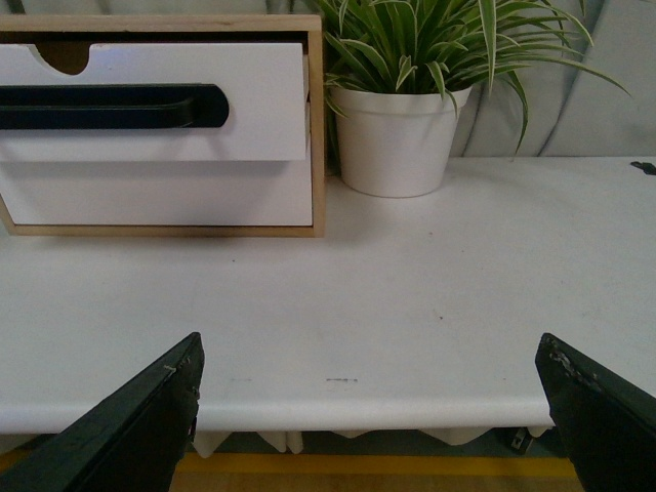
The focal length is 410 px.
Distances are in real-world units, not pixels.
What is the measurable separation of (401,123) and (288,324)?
273 mm

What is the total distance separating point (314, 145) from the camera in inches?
15.42

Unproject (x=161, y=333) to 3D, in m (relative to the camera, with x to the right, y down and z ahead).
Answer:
(-0.132, 0.065, 0.321)

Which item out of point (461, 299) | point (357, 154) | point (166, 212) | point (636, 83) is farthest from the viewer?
point (636, 83)

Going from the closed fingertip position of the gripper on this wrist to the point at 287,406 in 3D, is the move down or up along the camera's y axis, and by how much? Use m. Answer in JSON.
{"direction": "down", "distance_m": 0.078}

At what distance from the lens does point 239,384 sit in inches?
10.92

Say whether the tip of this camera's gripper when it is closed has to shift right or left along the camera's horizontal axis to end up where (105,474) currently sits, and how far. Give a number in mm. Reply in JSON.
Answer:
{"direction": "left", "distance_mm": 43}

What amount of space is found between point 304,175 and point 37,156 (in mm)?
224

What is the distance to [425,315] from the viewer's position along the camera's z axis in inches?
13.33

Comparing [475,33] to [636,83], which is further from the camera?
[636,83]

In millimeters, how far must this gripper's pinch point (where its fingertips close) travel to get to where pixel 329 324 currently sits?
232

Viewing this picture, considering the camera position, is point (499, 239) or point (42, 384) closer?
point (42, 384)

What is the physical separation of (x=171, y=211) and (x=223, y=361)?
0.20 metres

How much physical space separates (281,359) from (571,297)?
26.0 cm

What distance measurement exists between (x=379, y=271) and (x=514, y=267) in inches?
5.27

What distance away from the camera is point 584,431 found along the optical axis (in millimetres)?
84

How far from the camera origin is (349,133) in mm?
505

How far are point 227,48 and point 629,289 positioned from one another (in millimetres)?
393

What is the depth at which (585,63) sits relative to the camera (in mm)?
565

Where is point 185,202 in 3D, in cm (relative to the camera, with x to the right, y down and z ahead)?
(-14.8, -5.0, 42.1)

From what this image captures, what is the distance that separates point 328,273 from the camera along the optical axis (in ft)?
1.28

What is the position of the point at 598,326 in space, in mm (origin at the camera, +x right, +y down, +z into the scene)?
(218, 61, 326)

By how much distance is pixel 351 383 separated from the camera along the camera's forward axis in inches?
10.93

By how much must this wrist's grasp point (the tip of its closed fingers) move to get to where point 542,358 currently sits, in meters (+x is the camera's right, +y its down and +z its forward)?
(0.044, 0.004, -0.002)

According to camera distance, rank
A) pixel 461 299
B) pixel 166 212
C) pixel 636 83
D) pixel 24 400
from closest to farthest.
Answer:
pixel 24 400 → pixel 461 299 → pixel 166 212 → pixel 636 83

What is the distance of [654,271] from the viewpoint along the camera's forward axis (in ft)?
1.29

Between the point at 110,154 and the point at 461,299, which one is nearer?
the point at 110,154
